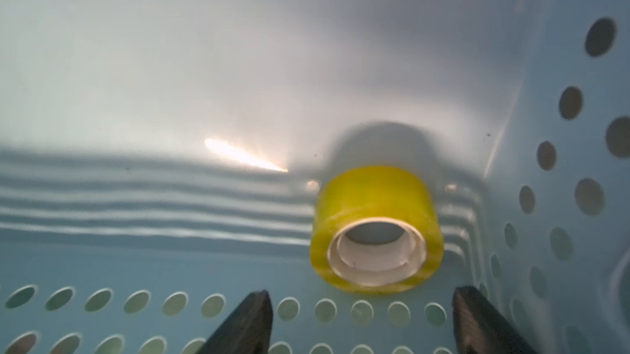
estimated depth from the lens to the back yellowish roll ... 9.1 cm.
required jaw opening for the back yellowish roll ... 4.2 cm.
